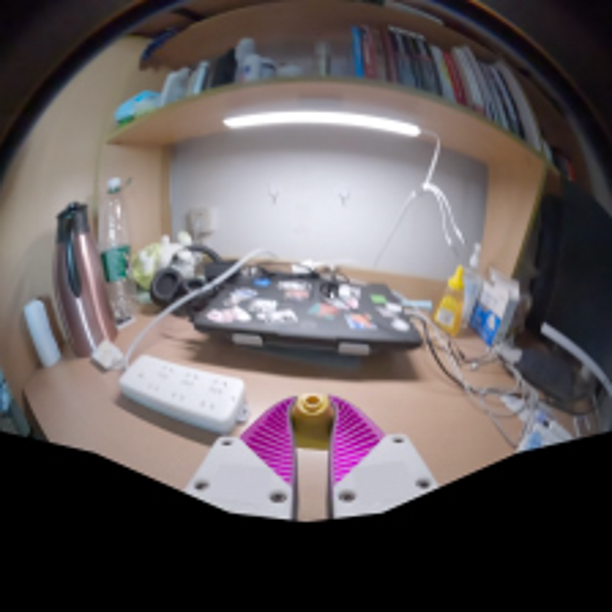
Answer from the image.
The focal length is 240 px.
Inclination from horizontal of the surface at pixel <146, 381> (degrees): 1
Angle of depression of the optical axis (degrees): 26
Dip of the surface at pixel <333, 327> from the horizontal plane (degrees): 1
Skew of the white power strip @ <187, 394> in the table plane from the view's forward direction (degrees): 85
